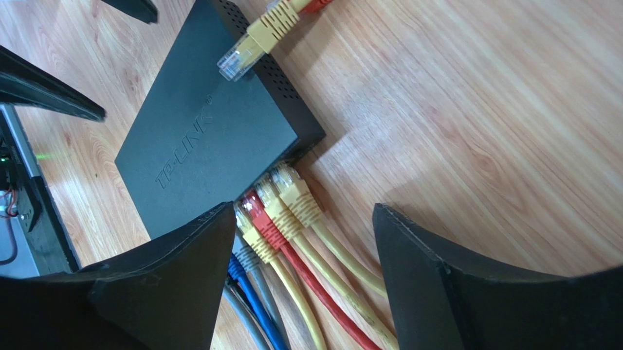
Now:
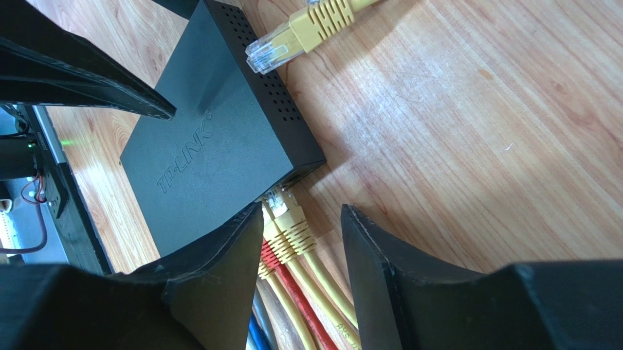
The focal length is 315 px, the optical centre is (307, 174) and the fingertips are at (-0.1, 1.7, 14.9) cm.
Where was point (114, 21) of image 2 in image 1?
[94, 45]
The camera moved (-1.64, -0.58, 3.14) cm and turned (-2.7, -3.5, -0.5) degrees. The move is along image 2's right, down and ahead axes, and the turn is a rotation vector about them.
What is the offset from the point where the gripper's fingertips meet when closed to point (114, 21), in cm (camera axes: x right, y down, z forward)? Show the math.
Same point in image 1: (94, 45)
Lens distortion: small
Without the rotation = (94, 45) rotated by (2.7, 3.5, 0.5) degrees = (118, 31)
Disparity in y = 31 - 21 = 10 px
Pixels from centre = 31 - 174 = -143 px
Depth = (focal length * move down - pixels from centre * move ahead) / disparity = (315 * (-0.58) - (-143) * 3.14) / 10 = (-182.7 - (-449.02)) / 10 = 266.32 / 10 = 26.6 cm
Right of the camera ≈ -16.5 cm
Down from the camera ≈ -13.1 cm
From the fingertips = (right, down, depth) - fingertips = (-16.5, -13.1, 26.6) - (-0.1, 1.7, 14.9) = (-16.4, -14.8, 11.7) cm
Between the fingers? no
